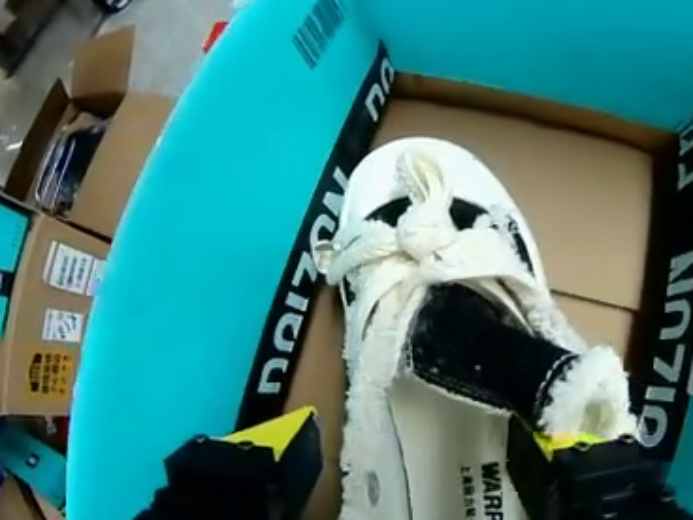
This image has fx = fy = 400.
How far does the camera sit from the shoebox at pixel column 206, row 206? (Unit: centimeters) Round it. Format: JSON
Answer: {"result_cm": 13}
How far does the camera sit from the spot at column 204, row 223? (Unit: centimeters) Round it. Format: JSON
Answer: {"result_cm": 13}
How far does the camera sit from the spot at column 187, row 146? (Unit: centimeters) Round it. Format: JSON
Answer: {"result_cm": 11}
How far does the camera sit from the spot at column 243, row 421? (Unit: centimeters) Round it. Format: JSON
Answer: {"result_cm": 16}
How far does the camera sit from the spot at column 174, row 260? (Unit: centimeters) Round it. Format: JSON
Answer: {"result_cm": 12}
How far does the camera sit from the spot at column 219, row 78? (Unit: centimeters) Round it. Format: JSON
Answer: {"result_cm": 11}
